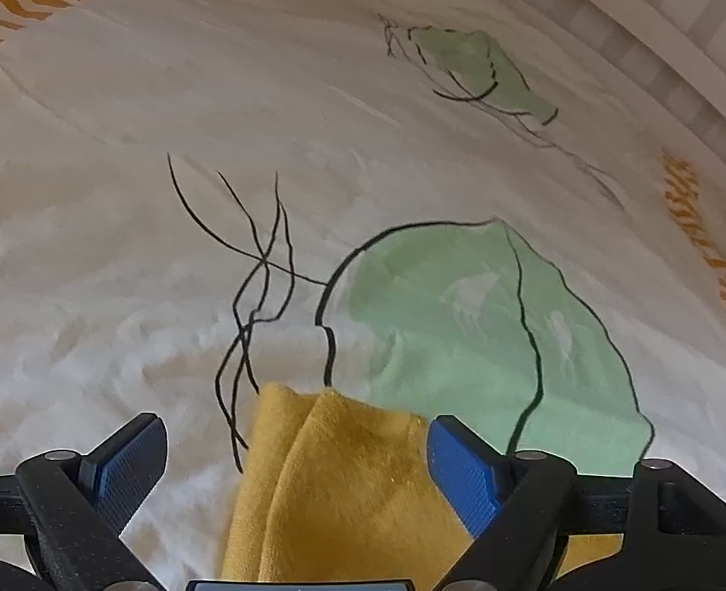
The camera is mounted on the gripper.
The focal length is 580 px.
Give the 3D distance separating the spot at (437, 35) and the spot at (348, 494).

25.6 inches

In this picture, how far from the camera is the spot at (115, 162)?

10.1 inches

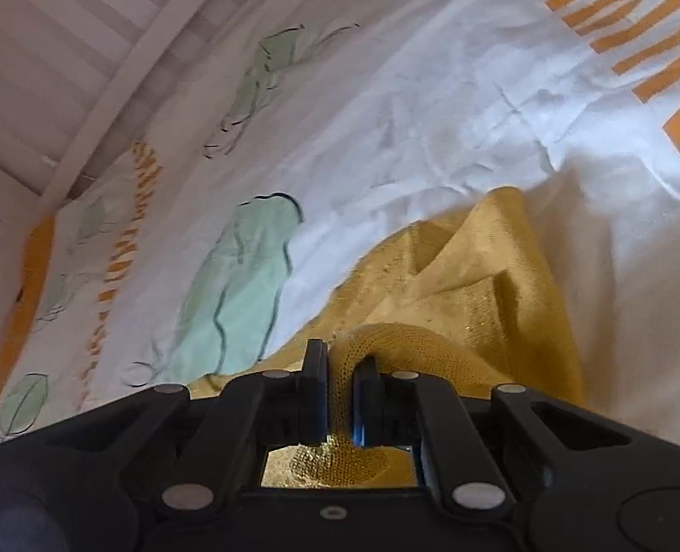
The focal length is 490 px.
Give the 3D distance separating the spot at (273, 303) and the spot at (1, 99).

47.2 inches

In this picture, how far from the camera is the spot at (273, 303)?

14.3 inches

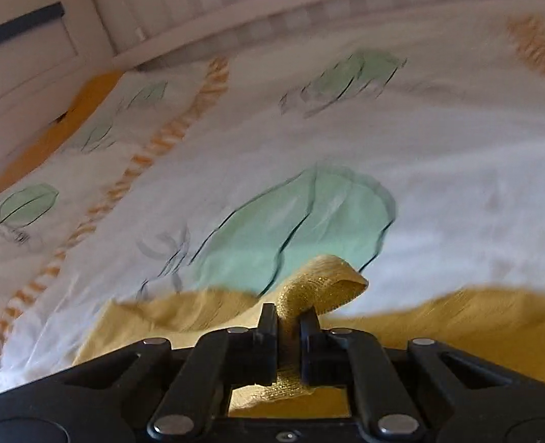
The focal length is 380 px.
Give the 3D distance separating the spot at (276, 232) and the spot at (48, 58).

41.6 inches

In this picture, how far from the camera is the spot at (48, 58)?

38.3 inches

